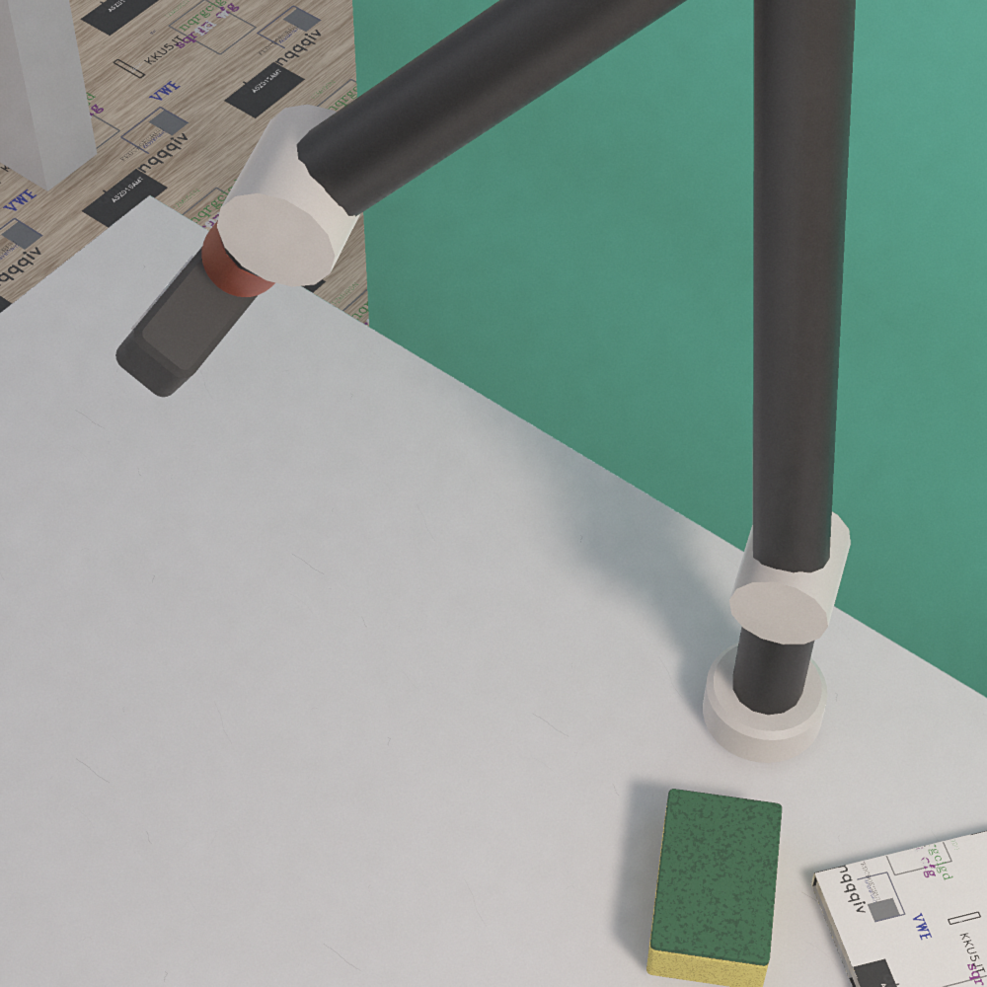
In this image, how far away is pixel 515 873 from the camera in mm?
1299

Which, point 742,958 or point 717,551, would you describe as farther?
point 717,551

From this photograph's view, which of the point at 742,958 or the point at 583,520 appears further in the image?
the point at 583,520

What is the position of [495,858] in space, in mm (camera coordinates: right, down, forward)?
(2, 222, 1305)

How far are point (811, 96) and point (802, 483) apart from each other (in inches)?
10.52

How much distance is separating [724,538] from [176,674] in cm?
68.6

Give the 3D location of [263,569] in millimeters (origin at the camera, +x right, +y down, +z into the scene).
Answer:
(-155, 51, 1438)

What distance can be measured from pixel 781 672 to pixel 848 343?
43.3 cm

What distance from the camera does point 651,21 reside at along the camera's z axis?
92.1 centimetres

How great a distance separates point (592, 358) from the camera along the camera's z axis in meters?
1.879

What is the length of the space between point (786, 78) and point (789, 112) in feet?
0.062

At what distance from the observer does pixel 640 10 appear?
0.908m

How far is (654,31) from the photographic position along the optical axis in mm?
1565

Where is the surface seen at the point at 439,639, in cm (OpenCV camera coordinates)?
(-3.5, 9.6, 140.4)

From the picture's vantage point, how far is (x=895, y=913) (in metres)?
1.267

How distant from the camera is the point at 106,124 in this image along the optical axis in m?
2.617

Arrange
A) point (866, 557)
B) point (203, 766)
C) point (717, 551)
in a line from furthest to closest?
point (866, 557), point (717, 551), point (203, 766)

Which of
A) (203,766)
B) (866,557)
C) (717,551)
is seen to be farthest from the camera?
(866,557)

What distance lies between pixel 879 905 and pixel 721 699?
6.27 inches

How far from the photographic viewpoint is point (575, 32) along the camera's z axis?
916 millimetres

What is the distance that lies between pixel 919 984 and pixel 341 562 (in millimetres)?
469

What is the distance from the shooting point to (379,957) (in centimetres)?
126.3
